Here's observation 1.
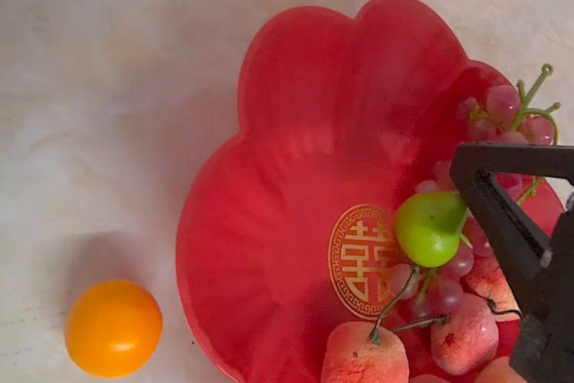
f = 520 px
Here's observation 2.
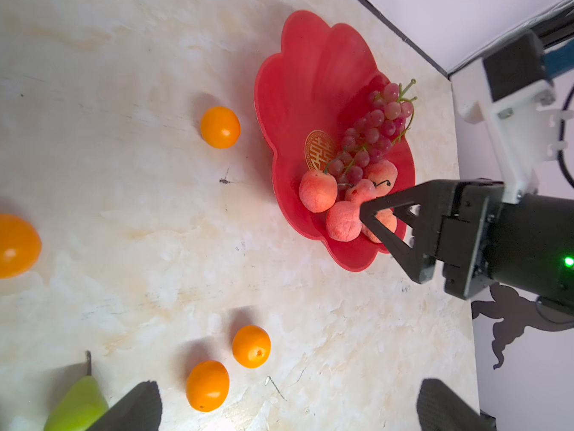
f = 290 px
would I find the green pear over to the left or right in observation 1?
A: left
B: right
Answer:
B
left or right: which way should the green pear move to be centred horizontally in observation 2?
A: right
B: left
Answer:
A
